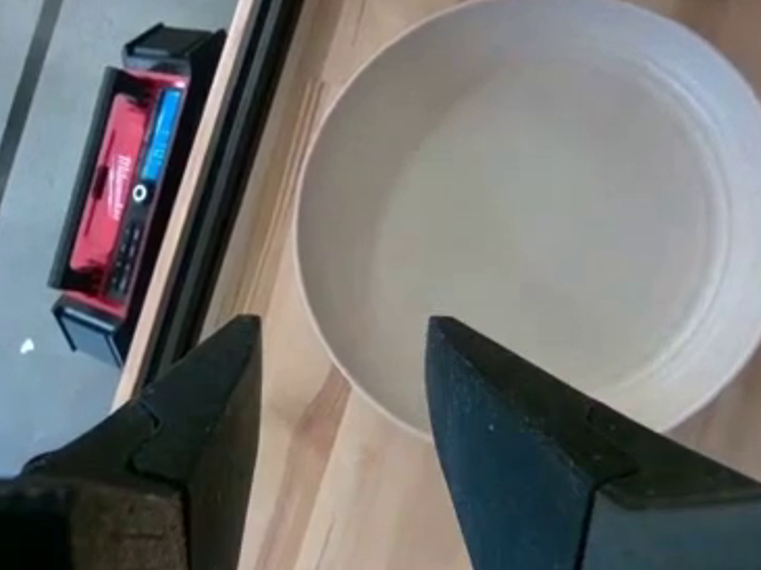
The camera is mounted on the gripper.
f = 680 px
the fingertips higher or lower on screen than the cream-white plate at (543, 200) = lower
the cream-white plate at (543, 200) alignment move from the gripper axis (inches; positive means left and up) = -4.0, -1.4
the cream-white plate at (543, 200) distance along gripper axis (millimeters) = 192
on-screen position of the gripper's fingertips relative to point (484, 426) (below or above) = above
